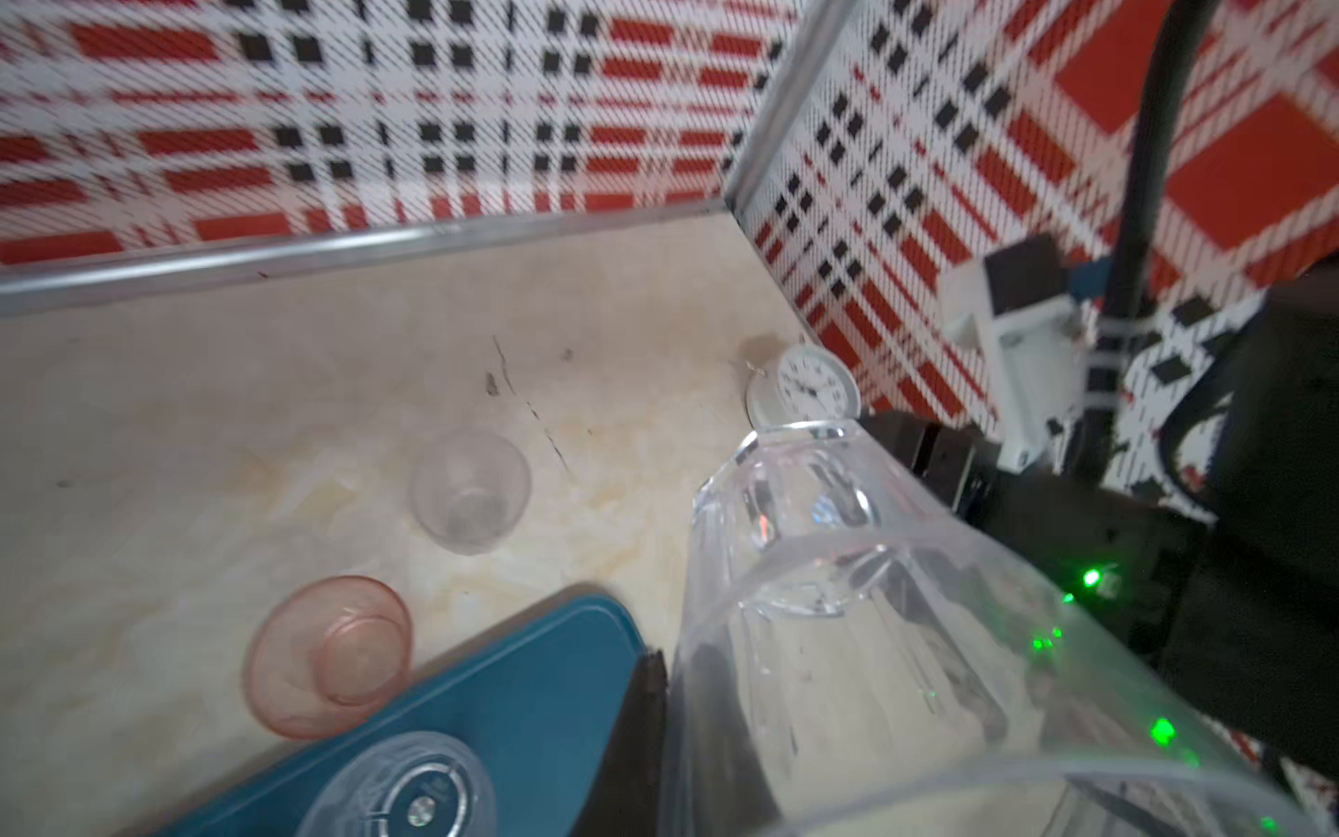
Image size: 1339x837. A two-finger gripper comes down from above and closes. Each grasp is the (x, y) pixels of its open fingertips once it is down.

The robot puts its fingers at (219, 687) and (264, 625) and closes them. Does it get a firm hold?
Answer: No

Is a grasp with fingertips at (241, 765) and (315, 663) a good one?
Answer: Yes

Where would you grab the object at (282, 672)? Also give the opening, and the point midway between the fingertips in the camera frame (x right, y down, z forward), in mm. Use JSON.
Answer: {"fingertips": [[241, 767], [322, 662]], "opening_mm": 51, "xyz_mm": [-214, 152, 255]}

